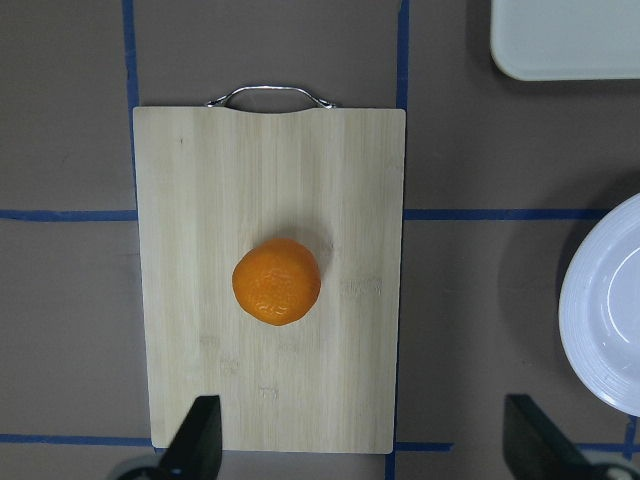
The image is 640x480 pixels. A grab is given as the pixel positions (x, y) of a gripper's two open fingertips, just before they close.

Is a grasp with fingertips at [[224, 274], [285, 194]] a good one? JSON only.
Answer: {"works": false, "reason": "slips"}

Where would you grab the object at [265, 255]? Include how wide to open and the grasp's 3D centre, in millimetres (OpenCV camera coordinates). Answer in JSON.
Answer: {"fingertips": [[230, 254], [325, 302]], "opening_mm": 90, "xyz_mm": [-37, 31, 392]}

